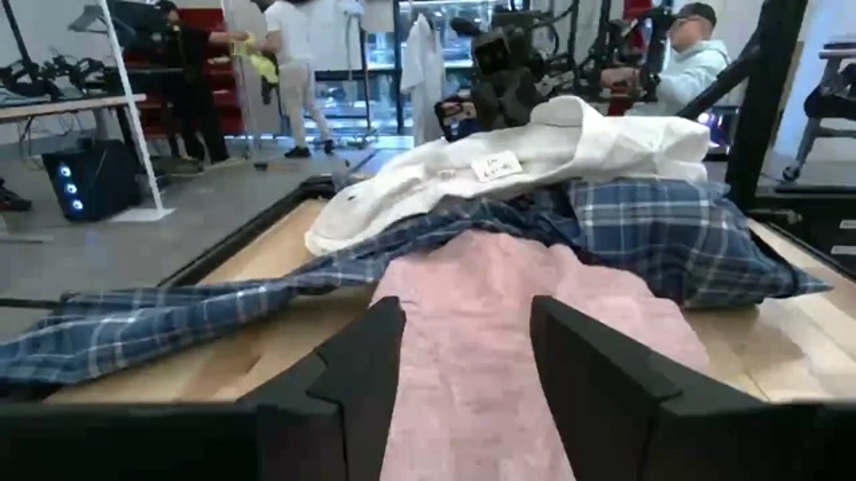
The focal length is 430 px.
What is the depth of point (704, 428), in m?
0.05
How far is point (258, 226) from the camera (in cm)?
70.7
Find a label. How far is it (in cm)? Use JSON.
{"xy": [498, 166], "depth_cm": 52.8}
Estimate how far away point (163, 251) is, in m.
2.44
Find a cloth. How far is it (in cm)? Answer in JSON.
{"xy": [554, 151], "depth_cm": 50.3}
